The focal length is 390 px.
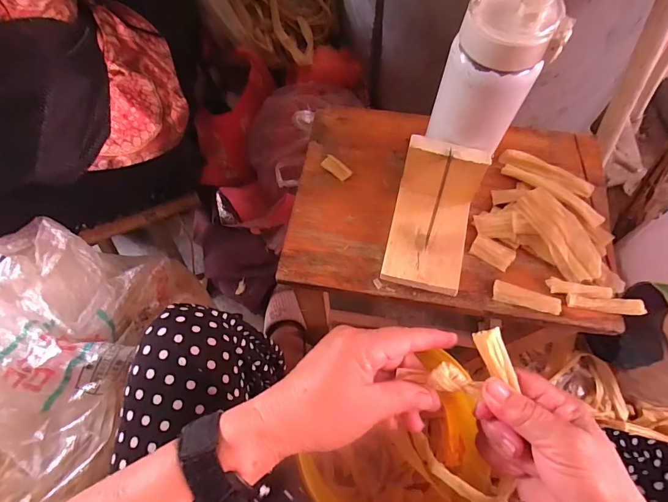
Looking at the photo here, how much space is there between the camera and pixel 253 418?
247mm

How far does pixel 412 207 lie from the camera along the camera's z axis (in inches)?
16.33

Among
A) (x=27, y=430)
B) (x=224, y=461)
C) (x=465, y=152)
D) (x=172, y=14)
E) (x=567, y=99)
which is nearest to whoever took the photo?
(x=224, y=461)

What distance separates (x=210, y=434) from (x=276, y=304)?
0.51 m

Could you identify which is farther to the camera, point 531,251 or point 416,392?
point 531,251

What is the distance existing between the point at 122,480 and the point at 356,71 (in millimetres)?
752

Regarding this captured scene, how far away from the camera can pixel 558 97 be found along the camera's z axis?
541mm

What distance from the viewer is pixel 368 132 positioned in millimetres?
473

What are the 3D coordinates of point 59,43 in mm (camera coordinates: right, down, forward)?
(-297, -225, 426)

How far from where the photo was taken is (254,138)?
70.1 centimetres

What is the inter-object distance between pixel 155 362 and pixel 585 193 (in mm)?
463

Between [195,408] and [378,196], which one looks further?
[378,196]

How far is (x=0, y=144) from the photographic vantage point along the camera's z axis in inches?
16.40

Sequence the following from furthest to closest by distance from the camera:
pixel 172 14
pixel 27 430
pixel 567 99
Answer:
1. pixel 172 14
2. pixel 567 99
3. pixel 27 430

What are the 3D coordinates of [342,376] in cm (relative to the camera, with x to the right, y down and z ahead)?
(0.5, 7.9, 24.9)

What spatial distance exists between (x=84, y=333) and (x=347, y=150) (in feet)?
1.35

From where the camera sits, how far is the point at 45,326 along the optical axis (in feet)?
1.65

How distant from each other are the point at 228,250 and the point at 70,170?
34.2 centimetres

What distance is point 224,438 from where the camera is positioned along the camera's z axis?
0.781ft

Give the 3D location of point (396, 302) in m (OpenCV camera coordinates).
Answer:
(0.127, 0.106, 0.806)

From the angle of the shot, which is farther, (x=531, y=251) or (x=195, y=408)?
(x=531, y=251)

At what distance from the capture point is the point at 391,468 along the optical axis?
2.011 feet

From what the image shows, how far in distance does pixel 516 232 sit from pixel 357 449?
1.353 feet
